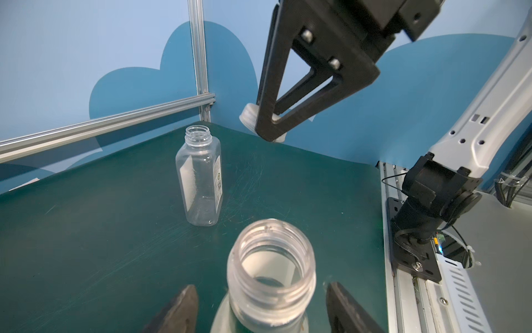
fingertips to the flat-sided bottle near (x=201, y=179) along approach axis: 0.19 metres
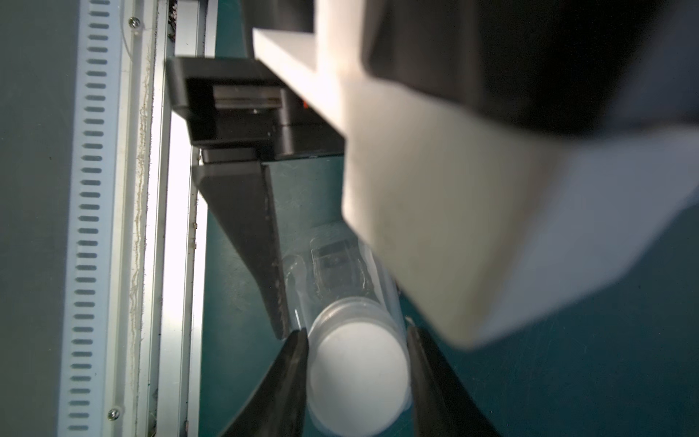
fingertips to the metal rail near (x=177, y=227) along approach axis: 0.15 metres
